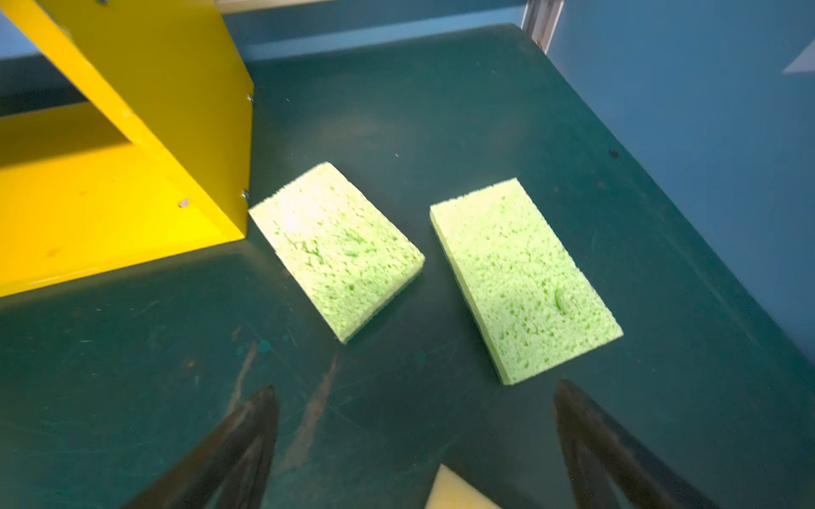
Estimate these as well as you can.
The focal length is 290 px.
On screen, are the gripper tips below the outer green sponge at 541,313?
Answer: yes
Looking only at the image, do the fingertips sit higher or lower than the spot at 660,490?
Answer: higher
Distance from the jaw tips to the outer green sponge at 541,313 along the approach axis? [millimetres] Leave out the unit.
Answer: 67
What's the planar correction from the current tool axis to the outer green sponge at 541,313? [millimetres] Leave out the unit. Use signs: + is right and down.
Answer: [+79, +26]
